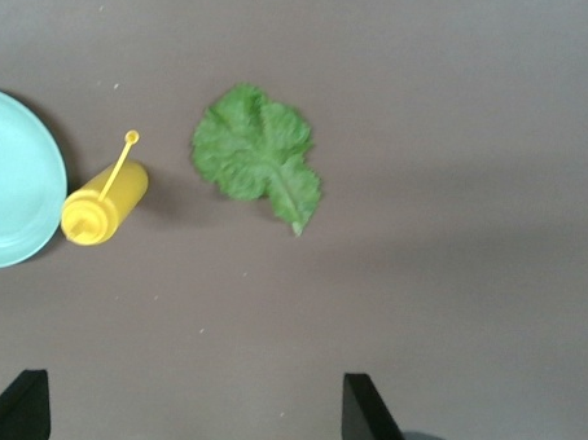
From the wrist cam's viewpoint, getting the tool on the yellow squeeze bottle means going up.
From where the picture was taken, the yellow squeeze bottle is about 0.395 m away.
The displacement from the fingertips to the leaf in the end-effector frame is 0.033 m right, 0.084 m up and 0.367 m forward.
From the hand's current position, the yellow squeeze bottle is to the left.
